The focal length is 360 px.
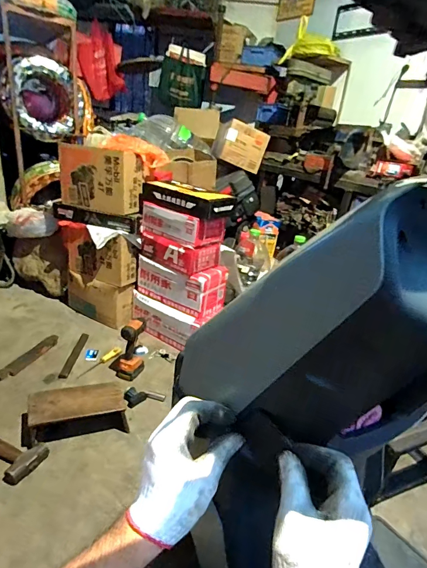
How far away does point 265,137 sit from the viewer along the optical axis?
8.031 feet

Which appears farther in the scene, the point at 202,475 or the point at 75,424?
the point at 75,424

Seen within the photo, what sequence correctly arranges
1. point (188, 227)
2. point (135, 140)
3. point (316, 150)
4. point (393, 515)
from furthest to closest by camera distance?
point (316, 150), point (135, 140), point (188, 227), point (393, 515)

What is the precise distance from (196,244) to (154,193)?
0.31m

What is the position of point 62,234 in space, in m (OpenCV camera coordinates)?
(-0.848, -0.271, 2.027)

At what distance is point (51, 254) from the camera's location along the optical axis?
6.774ft

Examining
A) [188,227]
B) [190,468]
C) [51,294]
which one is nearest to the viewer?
[190,468]

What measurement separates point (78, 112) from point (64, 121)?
0.11 meters

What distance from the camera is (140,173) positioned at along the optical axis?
1.67 meters

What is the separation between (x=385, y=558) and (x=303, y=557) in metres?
0.51

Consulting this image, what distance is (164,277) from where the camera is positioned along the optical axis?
1696mm

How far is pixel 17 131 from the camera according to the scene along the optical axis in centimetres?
204.2

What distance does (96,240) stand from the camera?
1.74 m

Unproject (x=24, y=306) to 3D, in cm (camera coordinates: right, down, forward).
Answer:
(-103.7, 12.9, 195.7)

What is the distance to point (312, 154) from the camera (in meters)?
2.52

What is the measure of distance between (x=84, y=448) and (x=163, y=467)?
0.95 m

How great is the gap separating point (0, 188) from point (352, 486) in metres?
2.55

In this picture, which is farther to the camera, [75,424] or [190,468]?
[75,424]

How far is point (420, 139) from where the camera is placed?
1.98 metres

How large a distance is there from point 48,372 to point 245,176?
1769 millimetres

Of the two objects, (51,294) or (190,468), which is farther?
(51,294)

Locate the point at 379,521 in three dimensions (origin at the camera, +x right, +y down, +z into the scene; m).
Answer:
(0.324, 0.465, 0.662)

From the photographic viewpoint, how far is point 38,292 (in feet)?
6.69
